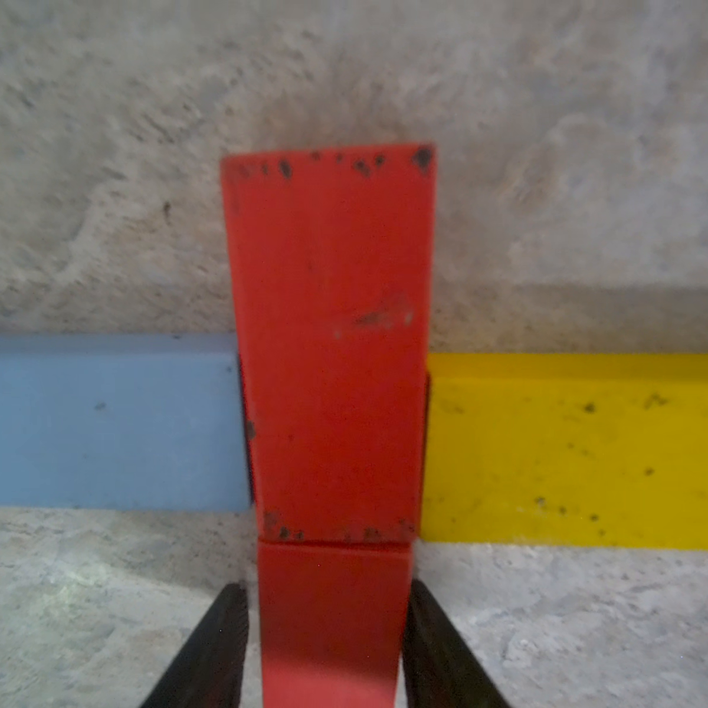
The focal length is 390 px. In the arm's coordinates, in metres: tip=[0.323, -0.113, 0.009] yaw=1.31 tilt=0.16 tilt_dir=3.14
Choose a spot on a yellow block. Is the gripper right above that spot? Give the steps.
Yellow block: at (650, 451)
Spot straight below the gripper: (325, 594)
Error right in the picture ~ 0.053 m
Error up in the picture ~ 0.047 m
Picture right, in the arm's axes = (cos(yaw), sin(yaw)) = (cos(1.31), sin(1.31)) = (0.258, 0.966)
Picture up, in the arm's axes = (-sin(yaw), cos(yaw)) = (-0.966, 0.258)
Move = error right * picture right + error up * picture up = 0.053 * (0.258, 0.966) + 0.047 * (-0.966, 0.258) = (-0.032, 0.063) m
New position = tip + move = (0.323, -0.113) + (-0.032, 0.063) = (0.291, -0.050) m
Length of the move = sqrt((-0.032)**2 + 0.063**2) = 0.071 m
Lined up (within 0.02 m)? 0.071 >= 0.02, so no
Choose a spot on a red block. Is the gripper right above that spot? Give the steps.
Red block: at (331, 591)
Spot straight below the gripper: (325, 594)
Error right in the picture ~ 0.002 m
Error up in the picture ~ 0.018 m
Picture right, in the arm's axes = (cos(yaw), sin(yaw)) = (cos(1.31), sin(1.31)) = (0.258, 0.966)
Picture up, in the arm's axes = (-sin(yaw), cos(yaw)) = (-0.966, 0.258)
Move = error right * picture right + error up * picture up = 0.002 * (0.258, 0.966) + 0.018 * (-0.966, 0.258) = (-0.017, 0.007) m
New position = tip + move = (0.323, -0.113) + (-0.017, 0.007) = (0.306, -0.106) m
Length of the move = sqrt((-0.017)**2 + 0.007**2) = 0.018 m
Lined up (within 0.02 m)? 0.018 < 0.02, so yes
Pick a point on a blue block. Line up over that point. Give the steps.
Blue block: at (84, 421)
Spot straight below the gripper: (325, 594)
Error right in the picture ~ -0.040 m
Error up in the picture ~ 0.049 m
Picture right, in the arm's axes = (cos(yaw), sin(yaw)) = (cos(1.31), sin(1.31)) = (0.258, 0.966)
Picture up, in the arm's axes = (-sin(yaw), cos(yaw)) = (-0.966, 0.258)
Move = error right * picture right + error up * picture up = -0.040 * (0.258, 0.966) + 0.049 * (-0.966, 0.258) = (-0.058, -0.026) m
New position = tip + move = (0.323, -0.113) + (-0.058, -0.026) = (0.265, -0.139) m
Length of the move = sqrt((-0.058)**2 + (-0.026)**2) = 0.064 m
Lined up to begin with (within 0.02 m)? 0.064 >= 0.02, so no
